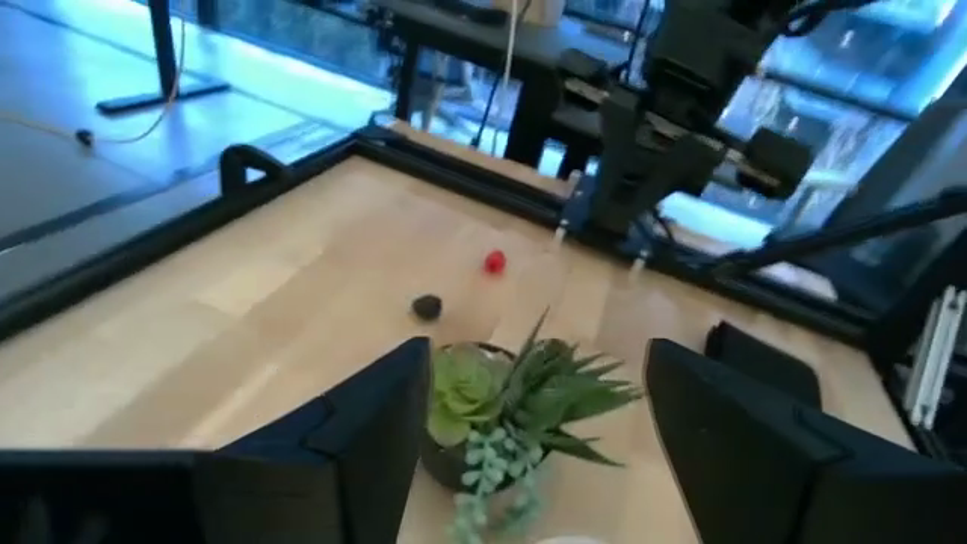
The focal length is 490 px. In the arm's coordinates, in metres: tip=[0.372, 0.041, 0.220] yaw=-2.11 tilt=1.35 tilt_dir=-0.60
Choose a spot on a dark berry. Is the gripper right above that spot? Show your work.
Dark berry: at (428, 307)
Spot straight below the gripper: below the picture
Offset right in the picture ≈ -0.012 m
Offset up in the picture ≈ 0.287 m
Picture right, in the arm's axes = (cos(yaw), sin(yaw)) = (cos(-2.11), sin(-2.11)) = (-0.513, -0.858)
Picture up, in the arm's axes = (-sin(yaw), cos(yaw)) = (0.858, -0.513)
Move = offset right × picture right + offset up × picture up = -0.012 × (-0.513, -0.858) + 0.287 × (0.858, -0.513) = (0.252, -0.137) m
Goal = tip + move = (0.372, 0.041) + (0.252, -0.137) = (0.624, -0.096) m
Length of the move = √(0.252² + (-0.137)²) = 0.287 m
Lined up (within 0.02 m)? 0.287 ≥ 0.02, so no
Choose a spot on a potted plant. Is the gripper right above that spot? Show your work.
Potted plant: at (506, 396)
Spot straight below the gripper: below the picture
Offset right in the picture ≈ 0.039 m
Offset up in the picture ≈ 0.127 m
Picture right, in the arm's axes = (cos(yaw), sin(yaw)) = (cos(-2.11), sin(-2.11)) = (-0.513, -0.858)
Picture up, in the arm's axes = (-sin(yaw), cos(yaw)) = (0.858, -0.513)
Move = offset right × picture right + offset up × picture up = 0.039 × (-0.513, -0.858) + 0.127 × (0.858, -0.513) = (0.089, -0.099) m
Goal = tip + move = (0.372, 0.041) + (0.089, -0.099) = (0.461, -0.058) m
Length of the move = √(0.089² + (-0.099)²) = 0.133 m
Lined up (within 0.02 m)? 0.133 ≥ 0.02, so no
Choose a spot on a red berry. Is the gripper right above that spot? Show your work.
Red berry: at (494, 263)
Spot straight below the gripper: below the picture
Offset right in the picture ≈ 0.051 m
Offset up in the picture ≈ 0.385 m
Picture right, in the arm's axes = (cos(yaw), sin(yaw)) = (cos(-2.11), sin(-2.11)) = (-0.513, -0.858)
Picture up, in the arm's axes = (-sin(yaw), cos(yaw)) = (0.858, -0.513)
Move = offset right × picture right + offset up × picture up = 0.051 × (-0.513, -0.858) + 0.385 × (0.858, -0.513) = (0.304, -0.241) m
Goal = tip + move = (0.372, 0.041) + (0.304, -0.241) = (0.676, -0.200) m
Length of the move = √(0.304² + (-0.241)²) = 0.388 m
Lined up (within 0.02 m)? 0.388 ≥ 0.02, so no
